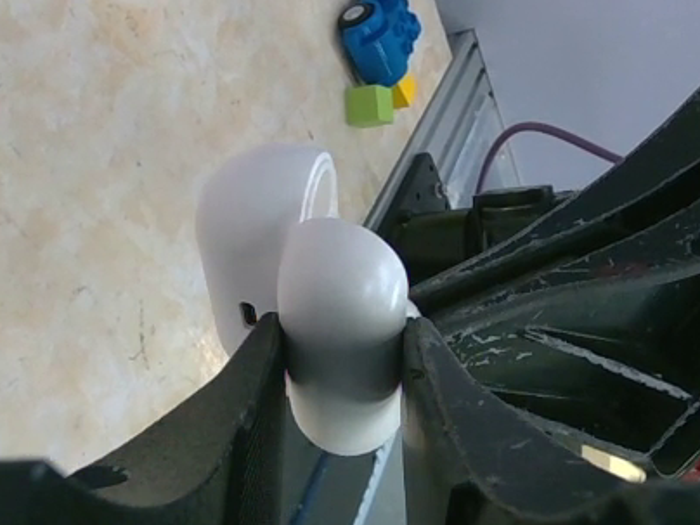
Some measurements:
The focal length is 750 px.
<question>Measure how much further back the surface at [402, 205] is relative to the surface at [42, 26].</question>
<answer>The surface at [402, 205] sits 273 millimeters further back.</answer>
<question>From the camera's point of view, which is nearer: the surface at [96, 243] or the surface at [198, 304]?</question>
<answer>The surface at [96, 243] is closer to the camera.</answer>
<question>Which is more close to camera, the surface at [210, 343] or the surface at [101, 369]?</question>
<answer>The surface at [101, 369] is in front.</answer>
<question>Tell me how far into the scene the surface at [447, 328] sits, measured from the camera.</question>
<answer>I'd estimate 173 millimeters.</answer>
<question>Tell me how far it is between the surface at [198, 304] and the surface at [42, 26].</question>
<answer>Somewhere around 150 millimeters.</answer>
